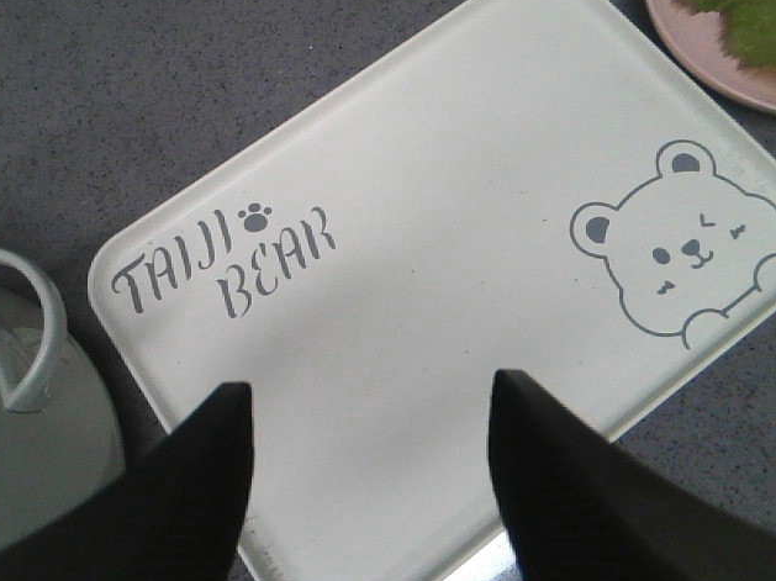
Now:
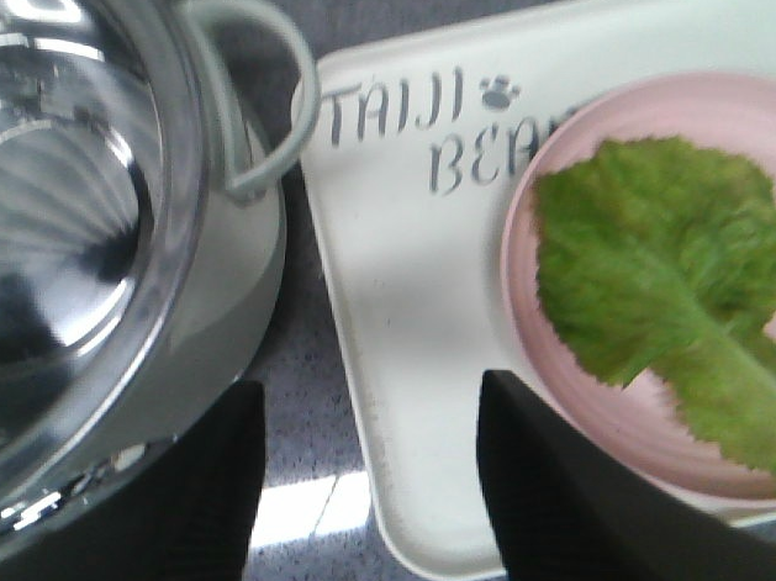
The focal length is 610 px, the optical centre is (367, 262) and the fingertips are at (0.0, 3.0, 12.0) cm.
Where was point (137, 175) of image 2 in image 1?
out of view
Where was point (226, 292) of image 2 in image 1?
[69, 486]
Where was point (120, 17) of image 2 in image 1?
out of view
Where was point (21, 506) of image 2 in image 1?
out of view
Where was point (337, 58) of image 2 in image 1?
[115, 241]
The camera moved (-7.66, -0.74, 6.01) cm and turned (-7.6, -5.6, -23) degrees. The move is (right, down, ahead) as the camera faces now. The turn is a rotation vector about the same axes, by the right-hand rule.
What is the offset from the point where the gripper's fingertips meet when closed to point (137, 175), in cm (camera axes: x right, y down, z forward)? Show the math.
In image 1: out of view, so can't triangulate
Depth ≈ 29.3 cm
Right of the camera = (x - centre x) × depth / focal length = (137 - 367) × 29.3 / 610 = -11.0 cm
Down from the camera = (y - centre y) × depth / focal length = (175 - 262) × 29.3 / 610 = -4.2 cm
Offset = (right, down, depth) - fingertips = (-11.0, -4.2, 29.3) - (0.0, 3.0, 12.0) = (-11.0, -7.2, 17.3) cm
Would the fingertips close on that exact spot? no
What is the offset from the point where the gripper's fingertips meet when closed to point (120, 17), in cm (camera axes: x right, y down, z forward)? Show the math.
In image 1: out of view, so can't triangulate
Depth ≈ 21.1 cm
Right of the camera = (x - centre x) × depth / focal length = (120 - 367) × 21.1 / 610 = -8.5 cm
Down from the camera = (y - centre y) × depth / focal length = (17 - 262) × 21.1 / 610 = -8.5 cm
Offset = (right, down, depth) - fingertips = (-8.5, -8.5, 21.1) - (0.0, 3.0, 12.0) = (-8.5, -11.5, 9.1) cm
Would the fingertips close on that exact spot? no
